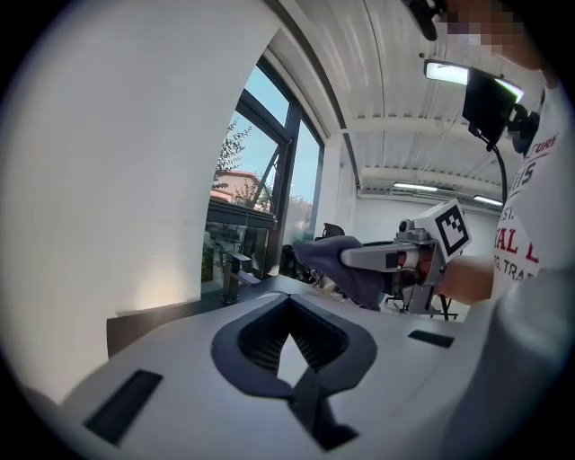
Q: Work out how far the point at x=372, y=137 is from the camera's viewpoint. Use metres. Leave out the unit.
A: 2.09
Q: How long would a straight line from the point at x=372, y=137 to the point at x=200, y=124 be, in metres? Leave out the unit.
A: 2.96
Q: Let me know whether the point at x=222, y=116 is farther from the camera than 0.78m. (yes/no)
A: No
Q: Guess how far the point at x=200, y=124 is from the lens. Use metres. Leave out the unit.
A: 0.35
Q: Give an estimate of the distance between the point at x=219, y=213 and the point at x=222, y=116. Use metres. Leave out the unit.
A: 0.52
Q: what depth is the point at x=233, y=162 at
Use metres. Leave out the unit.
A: 0.86
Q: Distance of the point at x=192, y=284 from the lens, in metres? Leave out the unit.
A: 0.41
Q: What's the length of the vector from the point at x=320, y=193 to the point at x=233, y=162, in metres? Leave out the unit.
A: 1.42
